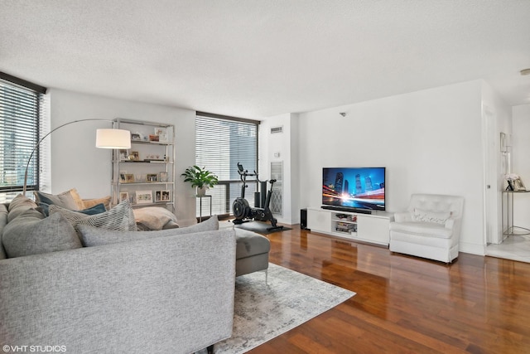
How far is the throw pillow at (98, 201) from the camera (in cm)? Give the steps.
Edge pixels: (82, 205), (110, 201)
Actual size ≈ 37.3 cm
Size in the image = sqrt((110 - 82)^2 + (205 - 201)^2) = 28 px
Focal length ≈ 290 px
Distance = focal length * actual size / size in the image = 290 * 37.3 / 28 = 386.3 cm
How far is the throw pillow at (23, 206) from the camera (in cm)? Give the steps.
Edge pixels: (7, 219), (36, 205)
Actual size ≈ 28.0 cm
Size in the image = sqrt((36 - 7)^2 + (219 - 205)^2) = 32 px
Distance = focal length * actual size / size in the image = 290 * 28.0 / 32 = 253.8 cm
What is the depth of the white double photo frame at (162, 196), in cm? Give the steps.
Edge pixels: (155, 195), (170, 195)
Actual size ≈ 27.4 cm
Size in the image = 170 - 155 = 15 px
Distance = focal length * actual size / size in the image = 290 * 27.4 / 15 = 529.7 cm
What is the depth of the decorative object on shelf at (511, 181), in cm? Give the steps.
Edge pixels: (512, 173), (512, 190)
Actual size ≈ 30.0 cm
Size in the image = 190 - 173 = 17 px
Distance = focal length * actual size / size in the image = 290 * 30.0 / 17 = 511.8 cm
